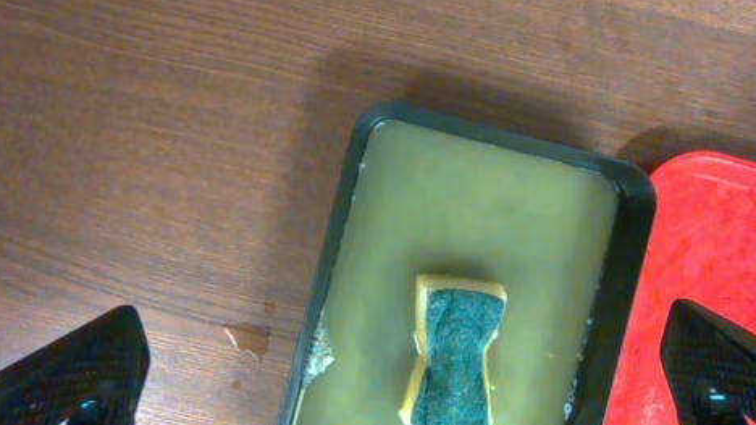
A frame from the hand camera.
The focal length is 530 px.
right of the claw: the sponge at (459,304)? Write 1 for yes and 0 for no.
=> 1
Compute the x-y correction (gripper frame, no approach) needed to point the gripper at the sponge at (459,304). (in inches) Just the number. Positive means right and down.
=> 1, 6
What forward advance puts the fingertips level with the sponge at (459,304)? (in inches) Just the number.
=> 7
